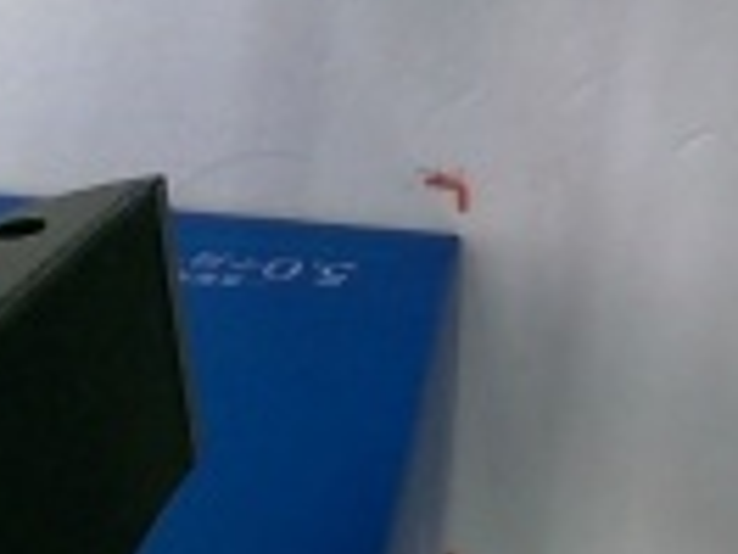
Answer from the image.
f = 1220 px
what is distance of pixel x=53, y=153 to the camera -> 28.1 centimeters
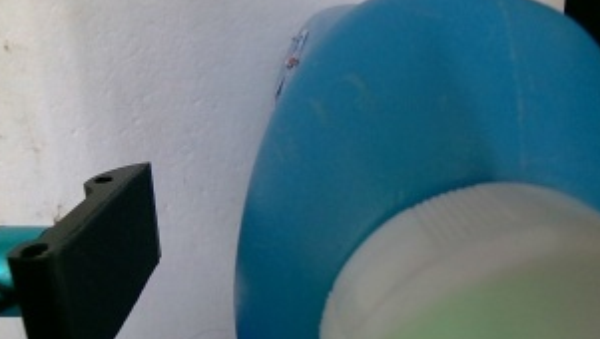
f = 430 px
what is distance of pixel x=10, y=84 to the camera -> 20.9 centimeters
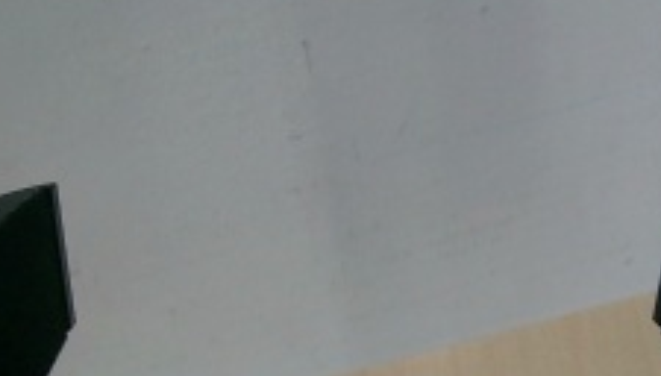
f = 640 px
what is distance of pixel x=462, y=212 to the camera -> 33.8 centimeters
